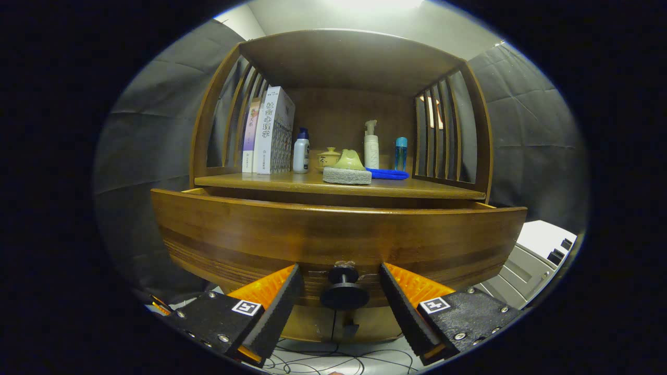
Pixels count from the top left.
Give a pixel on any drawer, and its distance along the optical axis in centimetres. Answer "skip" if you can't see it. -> <338, 240>, 14.1 cm
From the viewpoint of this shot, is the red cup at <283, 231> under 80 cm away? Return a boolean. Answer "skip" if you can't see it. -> skip
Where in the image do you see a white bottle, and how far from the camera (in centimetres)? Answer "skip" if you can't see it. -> <300, 152>, 42.7 cm
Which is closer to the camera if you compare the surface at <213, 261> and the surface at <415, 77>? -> The surface at <213, 261>.
